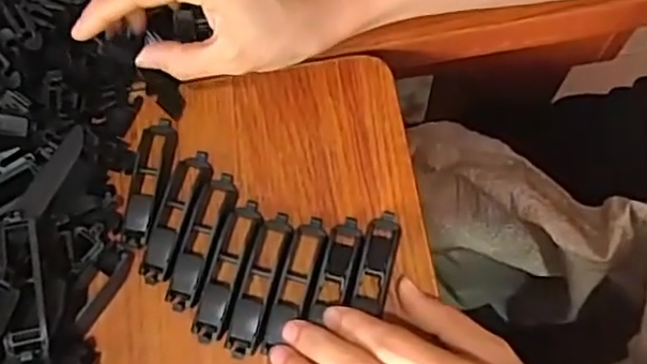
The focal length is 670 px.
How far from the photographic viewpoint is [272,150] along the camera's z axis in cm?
38.4

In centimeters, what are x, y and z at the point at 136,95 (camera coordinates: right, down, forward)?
(-11.2, -5.2, 39.6)

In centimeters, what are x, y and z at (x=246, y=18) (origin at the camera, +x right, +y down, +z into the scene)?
(-3.8, -8.0, 32.6)

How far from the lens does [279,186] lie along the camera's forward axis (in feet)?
1.23

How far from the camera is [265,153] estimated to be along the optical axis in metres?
0.38

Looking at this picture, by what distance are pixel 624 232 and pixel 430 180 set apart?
139 millimetres

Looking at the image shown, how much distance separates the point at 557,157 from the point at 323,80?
25.2cm

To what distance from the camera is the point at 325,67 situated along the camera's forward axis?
0.40 metres

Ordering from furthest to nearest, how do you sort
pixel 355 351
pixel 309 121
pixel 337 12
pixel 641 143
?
pixel 641 143, pixel 309 121, pixel 337 12, pixel 355 351

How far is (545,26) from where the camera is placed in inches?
16.19

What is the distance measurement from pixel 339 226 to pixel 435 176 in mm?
167

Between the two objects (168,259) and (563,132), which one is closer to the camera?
(168,259)

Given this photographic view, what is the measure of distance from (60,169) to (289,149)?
0.12 meters

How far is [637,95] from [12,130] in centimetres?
45.1

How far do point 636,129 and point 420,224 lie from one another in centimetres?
26.9

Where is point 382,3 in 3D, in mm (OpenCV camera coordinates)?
(30, -92, 349)

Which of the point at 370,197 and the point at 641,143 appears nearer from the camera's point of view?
the point at 370,197

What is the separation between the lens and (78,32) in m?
0.33

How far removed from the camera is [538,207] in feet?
1.51

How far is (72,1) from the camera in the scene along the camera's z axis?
0.37 metres

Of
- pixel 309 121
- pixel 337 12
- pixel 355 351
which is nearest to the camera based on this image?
pixel 355 351

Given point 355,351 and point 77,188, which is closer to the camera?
point 355,351

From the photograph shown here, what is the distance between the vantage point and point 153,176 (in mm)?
375
